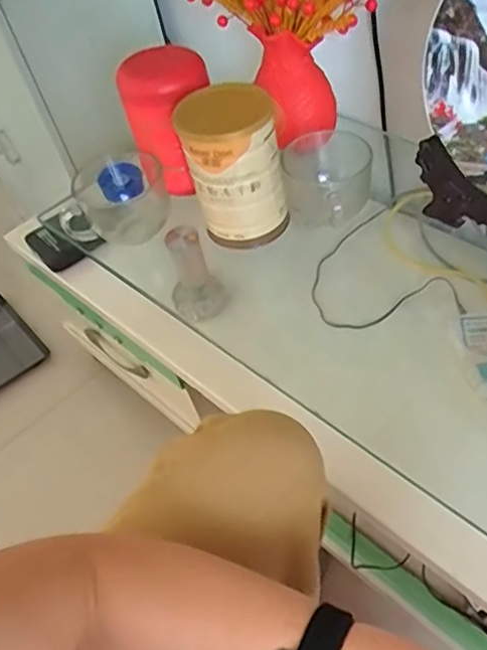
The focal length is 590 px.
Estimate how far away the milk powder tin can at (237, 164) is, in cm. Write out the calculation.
Opposite edges: (213, 85), (265, 243)
Real size ≈ 18.1 cm
Size in the image = √((265 - 213)² + (243 - 85)²) = 166 px
Depth = focal length · real size / size in the image = 590 · 18.1 / 166 = 64.3 cm
